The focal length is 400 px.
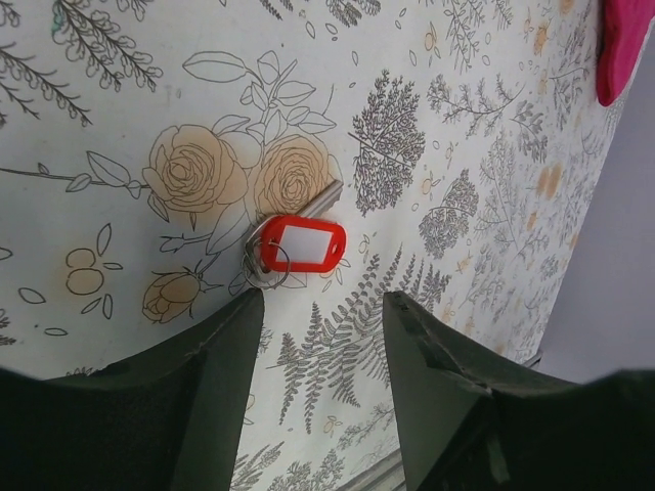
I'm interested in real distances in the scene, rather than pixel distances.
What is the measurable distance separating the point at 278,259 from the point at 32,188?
0.08 m

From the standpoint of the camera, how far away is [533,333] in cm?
57.4

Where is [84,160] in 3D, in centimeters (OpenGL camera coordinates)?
(-6.0, 2.2, -9.6)

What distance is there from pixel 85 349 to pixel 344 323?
0.12m

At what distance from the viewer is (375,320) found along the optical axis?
22.2 cm

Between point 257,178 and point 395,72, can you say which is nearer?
point 257,178

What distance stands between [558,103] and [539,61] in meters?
0.07

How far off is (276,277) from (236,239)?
0.03 meters

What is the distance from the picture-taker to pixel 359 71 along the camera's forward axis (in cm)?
15.6

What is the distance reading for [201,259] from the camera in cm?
12.8

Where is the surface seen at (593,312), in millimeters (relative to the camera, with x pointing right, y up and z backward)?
(416, -98, -623)

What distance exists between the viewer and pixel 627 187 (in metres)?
0.59

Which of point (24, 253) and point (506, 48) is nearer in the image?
point (24, 253)

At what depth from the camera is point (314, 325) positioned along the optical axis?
183 mm

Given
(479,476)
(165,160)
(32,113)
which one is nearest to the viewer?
(479,476)

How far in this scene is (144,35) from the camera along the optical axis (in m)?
0.10

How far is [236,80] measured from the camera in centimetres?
11.9

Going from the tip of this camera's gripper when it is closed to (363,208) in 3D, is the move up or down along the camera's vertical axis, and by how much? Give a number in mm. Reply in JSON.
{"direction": "up", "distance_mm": 38}

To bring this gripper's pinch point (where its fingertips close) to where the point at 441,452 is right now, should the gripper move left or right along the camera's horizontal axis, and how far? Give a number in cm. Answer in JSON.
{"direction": "right", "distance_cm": 2.6}

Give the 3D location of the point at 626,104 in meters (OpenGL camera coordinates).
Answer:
(0.443, 0.218, -0.587)

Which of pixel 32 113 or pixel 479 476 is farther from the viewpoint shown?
pixel 32 113

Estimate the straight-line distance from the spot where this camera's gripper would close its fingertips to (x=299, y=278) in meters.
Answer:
0.02

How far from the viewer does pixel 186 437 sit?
0.246ft

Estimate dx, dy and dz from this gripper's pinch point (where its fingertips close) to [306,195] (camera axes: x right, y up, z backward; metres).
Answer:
(-0.005, 0.040, -0.006)

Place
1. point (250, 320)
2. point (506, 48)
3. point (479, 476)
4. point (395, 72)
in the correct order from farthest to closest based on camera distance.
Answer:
point (506, 48) → point (395, 72) → point (250, 320) → point (479, 476)

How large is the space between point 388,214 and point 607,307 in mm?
585

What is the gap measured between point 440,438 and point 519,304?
427mm
